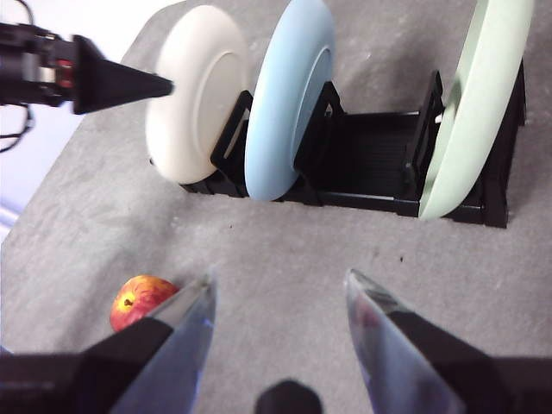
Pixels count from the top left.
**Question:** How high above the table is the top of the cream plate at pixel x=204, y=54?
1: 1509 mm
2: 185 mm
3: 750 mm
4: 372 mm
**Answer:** 2

